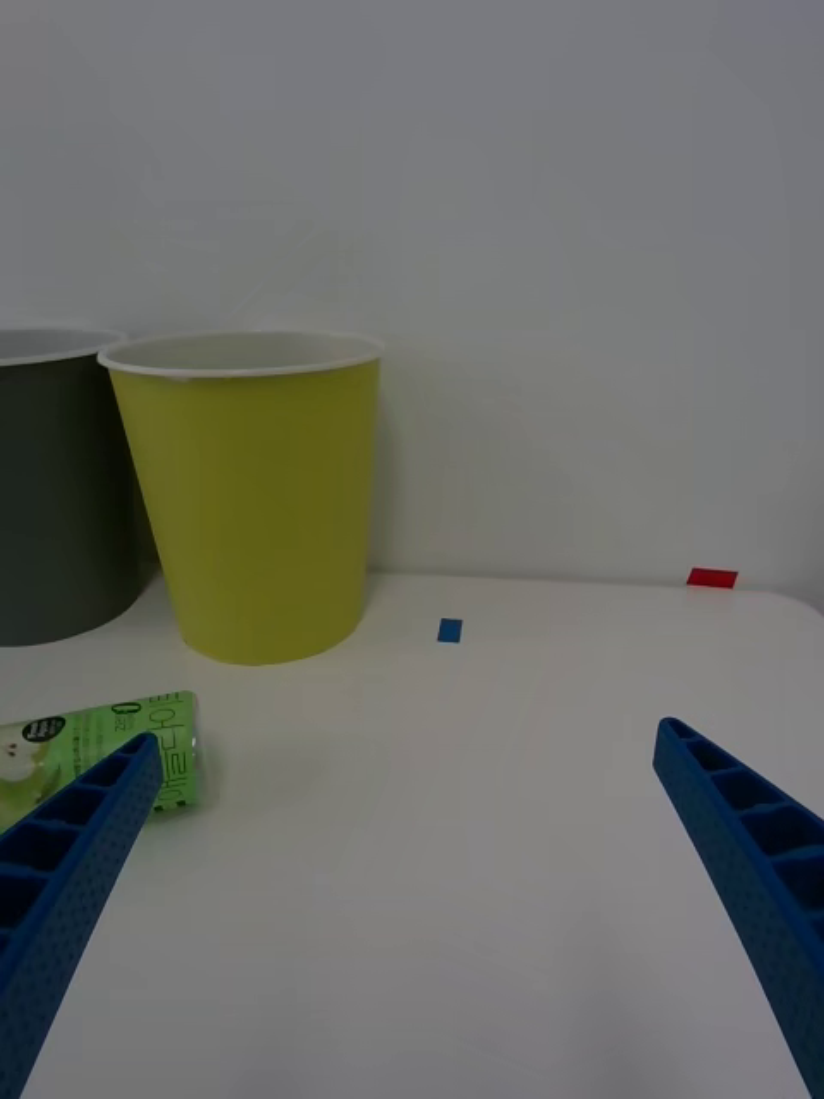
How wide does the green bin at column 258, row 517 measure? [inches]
Roughly 6.6 inches

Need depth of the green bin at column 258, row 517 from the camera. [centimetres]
Roughly 46.3 centimetres

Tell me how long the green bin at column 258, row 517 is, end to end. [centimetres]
Roughly 28.5 centimetres

